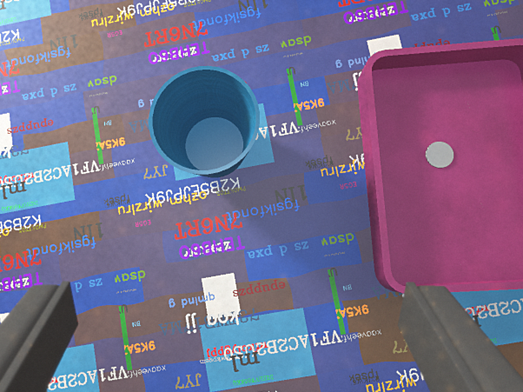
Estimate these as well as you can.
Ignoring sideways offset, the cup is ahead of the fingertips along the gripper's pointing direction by 0.333 m.
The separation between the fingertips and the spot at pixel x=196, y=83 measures 0.294 m.
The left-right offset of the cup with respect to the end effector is 0.030 m to the left.
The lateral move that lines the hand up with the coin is 0.181 m to the right.
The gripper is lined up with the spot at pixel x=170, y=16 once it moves 0.065 m to the left and 0.040 m up.
